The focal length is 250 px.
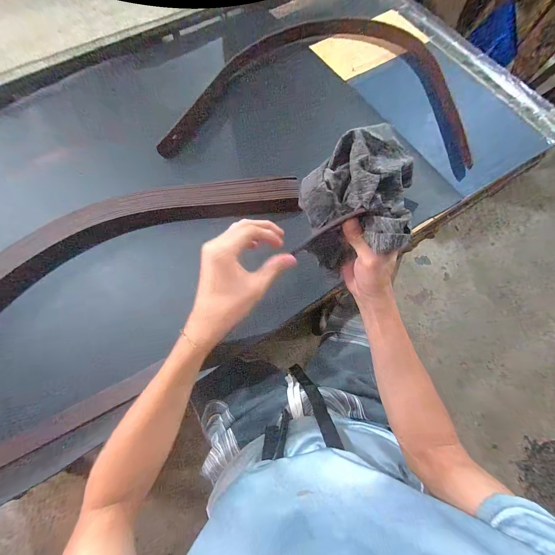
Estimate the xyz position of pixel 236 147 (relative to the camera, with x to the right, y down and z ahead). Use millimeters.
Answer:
(-101, -320, 624)

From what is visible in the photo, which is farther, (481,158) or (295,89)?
(295,89)

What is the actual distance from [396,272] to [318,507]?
1196 mm

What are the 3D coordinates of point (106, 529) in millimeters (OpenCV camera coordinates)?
(-166, 245, 246)

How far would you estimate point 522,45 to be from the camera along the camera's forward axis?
91.9cm

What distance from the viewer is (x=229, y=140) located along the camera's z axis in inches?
24.21

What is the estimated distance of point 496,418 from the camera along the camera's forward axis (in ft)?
3.632

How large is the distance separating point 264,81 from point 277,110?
0.081 meters

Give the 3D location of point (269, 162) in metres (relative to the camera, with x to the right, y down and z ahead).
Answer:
(-0.021, -0.296, 0.652)

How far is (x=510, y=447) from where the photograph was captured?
106.8cm

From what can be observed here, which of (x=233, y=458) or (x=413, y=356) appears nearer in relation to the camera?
(x=413, y=356)

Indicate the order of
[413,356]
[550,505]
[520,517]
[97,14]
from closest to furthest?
[520,517], [413,356], [97,14], [550,505]

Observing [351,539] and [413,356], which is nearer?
[351,539]

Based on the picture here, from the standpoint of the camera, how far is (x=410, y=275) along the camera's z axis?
129.6cm

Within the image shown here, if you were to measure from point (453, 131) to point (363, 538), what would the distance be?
714 mm

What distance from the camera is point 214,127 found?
59.6 centimetres

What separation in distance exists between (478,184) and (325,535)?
66.3 centimetres

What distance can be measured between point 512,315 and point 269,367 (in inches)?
53.90

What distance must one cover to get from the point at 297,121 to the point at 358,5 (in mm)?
510

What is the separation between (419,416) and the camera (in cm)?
33.3

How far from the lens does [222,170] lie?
2.082 ft

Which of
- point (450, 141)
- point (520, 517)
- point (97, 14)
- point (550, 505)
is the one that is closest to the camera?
point (520, 517)

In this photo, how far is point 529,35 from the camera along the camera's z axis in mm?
892
